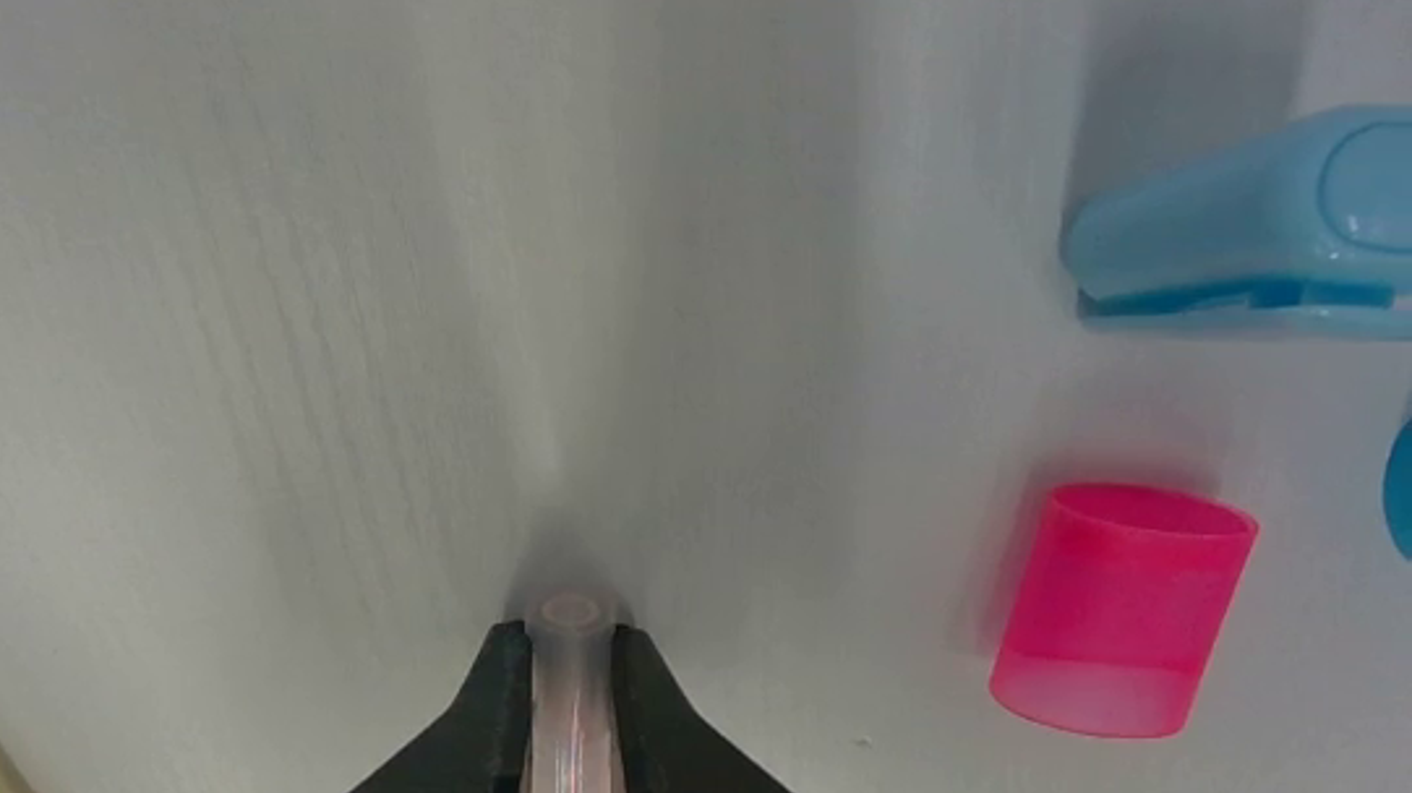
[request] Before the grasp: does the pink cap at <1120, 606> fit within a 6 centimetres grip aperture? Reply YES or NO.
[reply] YES
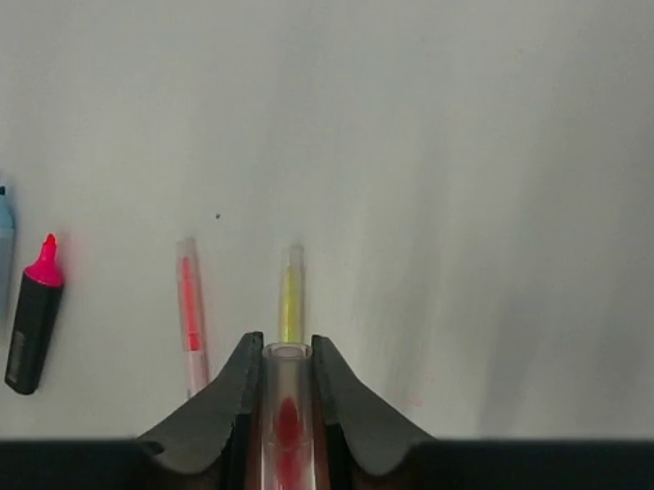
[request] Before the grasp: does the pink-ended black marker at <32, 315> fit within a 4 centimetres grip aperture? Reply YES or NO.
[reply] YES
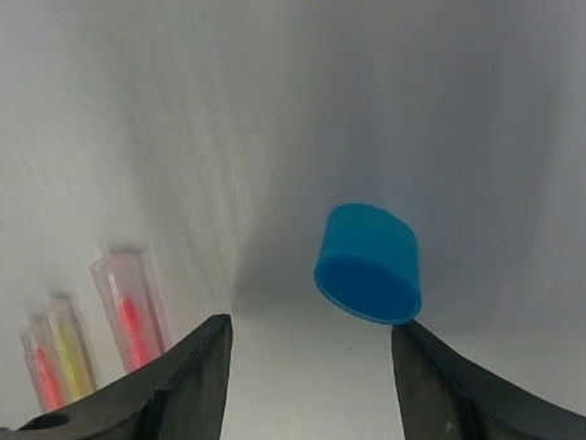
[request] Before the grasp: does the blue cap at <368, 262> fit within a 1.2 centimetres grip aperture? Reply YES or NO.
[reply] NO
